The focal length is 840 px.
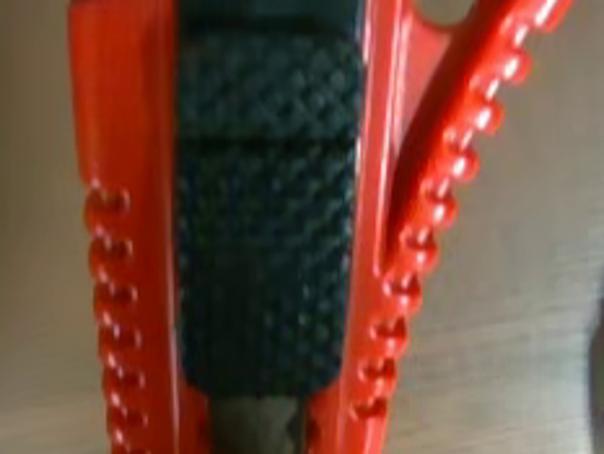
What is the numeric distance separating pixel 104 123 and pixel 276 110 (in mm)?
14

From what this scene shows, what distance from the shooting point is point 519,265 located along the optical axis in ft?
0.658

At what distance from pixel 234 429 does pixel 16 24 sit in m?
0.146

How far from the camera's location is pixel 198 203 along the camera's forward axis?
0.220ft

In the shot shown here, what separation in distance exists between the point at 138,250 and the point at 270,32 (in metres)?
0.021

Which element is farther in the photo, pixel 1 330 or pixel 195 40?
pixel 1 330

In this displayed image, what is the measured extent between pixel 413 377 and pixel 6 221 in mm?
106

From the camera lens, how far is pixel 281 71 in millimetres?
65

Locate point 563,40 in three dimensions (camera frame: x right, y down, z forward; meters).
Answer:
(0.056, -0.040, 0.189)

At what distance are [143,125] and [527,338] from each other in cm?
15.7

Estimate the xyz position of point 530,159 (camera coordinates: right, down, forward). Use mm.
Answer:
(51, -15, 195)

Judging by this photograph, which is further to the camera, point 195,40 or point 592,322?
point 592,322

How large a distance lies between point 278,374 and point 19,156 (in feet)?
0.475

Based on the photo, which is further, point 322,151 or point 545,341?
point 545,341

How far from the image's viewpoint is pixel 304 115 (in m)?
0.066

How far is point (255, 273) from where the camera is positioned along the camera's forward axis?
0.069 metres

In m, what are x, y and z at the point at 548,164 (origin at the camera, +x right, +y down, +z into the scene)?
(0.055, -0.014, 0.195)

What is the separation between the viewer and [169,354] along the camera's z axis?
7.2 centimetres

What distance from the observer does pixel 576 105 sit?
0.192 metres

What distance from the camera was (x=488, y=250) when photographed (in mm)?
200

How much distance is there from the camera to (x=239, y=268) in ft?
0.225
